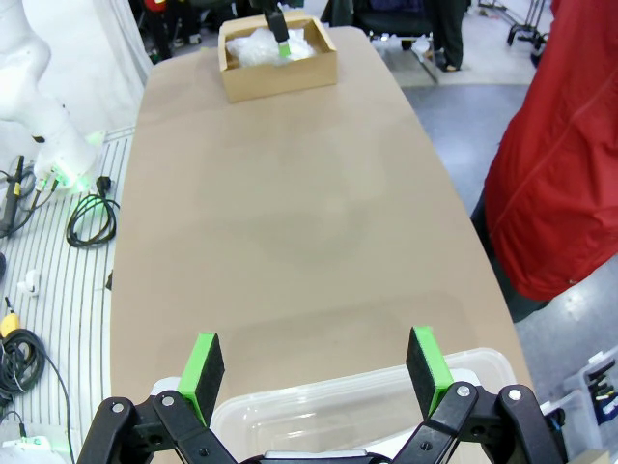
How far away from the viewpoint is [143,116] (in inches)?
28.60

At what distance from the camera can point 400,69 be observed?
7.365 feet

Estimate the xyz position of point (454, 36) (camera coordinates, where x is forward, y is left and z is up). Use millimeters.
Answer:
(2027, -1004, 1403)

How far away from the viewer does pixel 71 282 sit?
667 mm

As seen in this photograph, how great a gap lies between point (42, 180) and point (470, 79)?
8.428ft

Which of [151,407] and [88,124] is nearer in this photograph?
[151,407]

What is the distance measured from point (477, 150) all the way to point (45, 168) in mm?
2022

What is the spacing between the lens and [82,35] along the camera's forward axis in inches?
52.10

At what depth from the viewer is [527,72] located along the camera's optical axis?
7.470 feet

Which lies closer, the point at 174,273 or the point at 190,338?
the point at 190,338

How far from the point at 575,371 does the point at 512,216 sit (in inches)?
46.10

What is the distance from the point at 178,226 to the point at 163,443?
51.2 centimetres

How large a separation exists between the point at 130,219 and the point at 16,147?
1.68m

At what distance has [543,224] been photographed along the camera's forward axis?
1.705 feet

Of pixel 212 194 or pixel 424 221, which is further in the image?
pixel 212 194

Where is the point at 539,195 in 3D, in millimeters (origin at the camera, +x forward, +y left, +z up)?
(505, -387, 72)

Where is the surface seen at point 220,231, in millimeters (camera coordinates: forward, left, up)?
(552, 143, 11)

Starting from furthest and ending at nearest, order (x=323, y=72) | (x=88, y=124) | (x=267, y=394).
(x=88, y=124) > (x=323, y=72) > (x=267, y=394)

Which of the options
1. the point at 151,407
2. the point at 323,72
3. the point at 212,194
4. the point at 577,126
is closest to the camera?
the point at 151,407

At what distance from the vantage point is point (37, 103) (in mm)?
597

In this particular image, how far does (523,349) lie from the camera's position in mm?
1245

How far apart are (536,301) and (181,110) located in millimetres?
892

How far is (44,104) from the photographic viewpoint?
0.62m
